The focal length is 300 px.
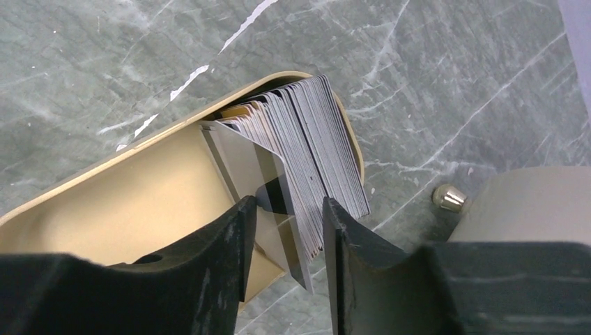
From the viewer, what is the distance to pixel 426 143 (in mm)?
288

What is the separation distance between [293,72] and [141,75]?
0.086 meters

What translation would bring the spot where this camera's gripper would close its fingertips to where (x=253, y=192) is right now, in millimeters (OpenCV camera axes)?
(-20, -4, 14)

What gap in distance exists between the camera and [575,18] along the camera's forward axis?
15.77 inches

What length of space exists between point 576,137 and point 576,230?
0.382 metres

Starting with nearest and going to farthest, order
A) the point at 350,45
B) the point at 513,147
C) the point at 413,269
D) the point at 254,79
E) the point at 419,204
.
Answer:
the point at 413,269 < the point at 254,79 < the point at 350,45 < the point at 419,204 < the point at 513,147

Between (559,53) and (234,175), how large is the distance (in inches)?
18.36

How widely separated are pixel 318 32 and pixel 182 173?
135 millimetres

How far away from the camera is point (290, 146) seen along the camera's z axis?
0.507ft

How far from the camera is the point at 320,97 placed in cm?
16.5

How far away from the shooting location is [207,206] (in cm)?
18.8

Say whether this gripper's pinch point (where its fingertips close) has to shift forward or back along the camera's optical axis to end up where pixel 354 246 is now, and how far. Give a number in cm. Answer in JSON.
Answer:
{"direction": "back", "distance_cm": 6.6}

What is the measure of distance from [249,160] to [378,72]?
0.150 m

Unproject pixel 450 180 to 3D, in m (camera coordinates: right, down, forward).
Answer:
(0.155, 0.015, 0.313)

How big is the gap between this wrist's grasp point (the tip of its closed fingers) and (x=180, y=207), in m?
0.073

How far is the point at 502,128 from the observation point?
351mm

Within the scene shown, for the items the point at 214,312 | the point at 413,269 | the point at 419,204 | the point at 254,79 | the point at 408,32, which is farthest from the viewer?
the point at 419,204

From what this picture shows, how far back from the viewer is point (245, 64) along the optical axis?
0.192 m

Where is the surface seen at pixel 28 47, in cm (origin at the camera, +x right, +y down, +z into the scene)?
(-12.7, -5.5, 14.0)

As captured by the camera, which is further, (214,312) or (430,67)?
(430,67)

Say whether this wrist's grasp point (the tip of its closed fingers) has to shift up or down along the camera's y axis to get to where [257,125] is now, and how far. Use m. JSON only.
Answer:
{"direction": "up", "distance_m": 0.038}

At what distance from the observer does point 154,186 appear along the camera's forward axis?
172mm

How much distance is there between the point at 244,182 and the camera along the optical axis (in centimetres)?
16.7

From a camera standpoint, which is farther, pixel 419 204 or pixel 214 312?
pixel 419 204

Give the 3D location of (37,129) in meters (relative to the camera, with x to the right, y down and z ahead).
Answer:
(-0.128, -0.018, 0.145)

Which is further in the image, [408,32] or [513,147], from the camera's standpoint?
[513,147]
